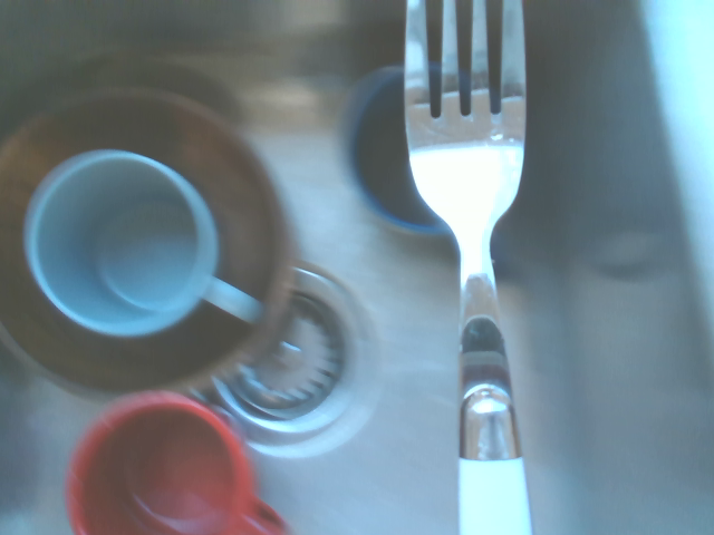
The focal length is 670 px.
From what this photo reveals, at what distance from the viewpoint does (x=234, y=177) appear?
0.42 meters

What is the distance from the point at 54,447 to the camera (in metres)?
0.43

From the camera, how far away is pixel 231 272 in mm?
427

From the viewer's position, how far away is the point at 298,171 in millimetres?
443

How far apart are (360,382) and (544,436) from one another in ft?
0.39

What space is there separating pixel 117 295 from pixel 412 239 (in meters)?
0.19

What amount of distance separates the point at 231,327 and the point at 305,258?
65mm

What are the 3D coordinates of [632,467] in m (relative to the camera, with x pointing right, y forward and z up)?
(0.167, 0.417, -0.126)

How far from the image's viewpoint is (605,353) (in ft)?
1.40

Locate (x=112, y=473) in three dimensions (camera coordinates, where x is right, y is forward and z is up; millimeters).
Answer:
(-139, 385, -120)

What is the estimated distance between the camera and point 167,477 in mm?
402

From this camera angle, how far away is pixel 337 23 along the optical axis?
44.8cm

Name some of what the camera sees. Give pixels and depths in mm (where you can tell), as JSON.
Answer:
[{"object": "light-blue mug", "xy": [121, 242], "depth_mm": 430}, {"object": "red mug", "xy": [162, 469], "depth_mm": 403}, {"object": "white-handled fork", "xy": [475, 185]}]

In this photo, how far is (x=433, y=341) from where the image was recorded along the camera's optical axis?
43.0 centimetres

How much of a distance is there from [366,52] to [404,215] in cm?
11.2
